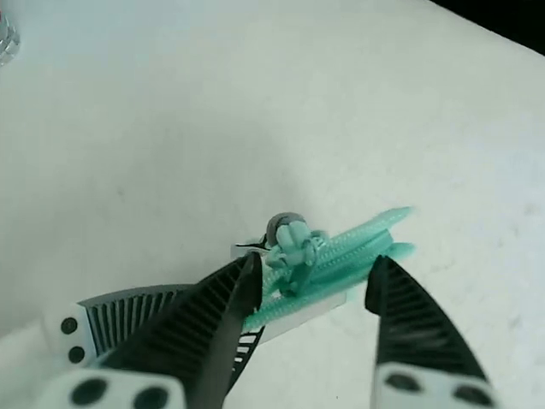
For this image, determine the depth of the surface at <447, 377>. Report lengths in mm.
About 80 mm from the camera.

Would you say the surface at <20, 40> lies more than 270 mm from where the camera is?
yes

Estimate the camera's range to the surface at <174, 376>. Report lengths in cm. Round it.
It's about 8 cm away.

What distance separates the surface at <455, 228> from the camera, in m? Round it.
Close to 0.34 m.

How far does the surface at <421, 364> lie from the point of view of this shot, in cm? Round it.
Maybe 8 cm.

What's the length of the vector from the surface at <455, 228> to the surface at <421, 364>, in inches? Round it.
Roughly 11 in.

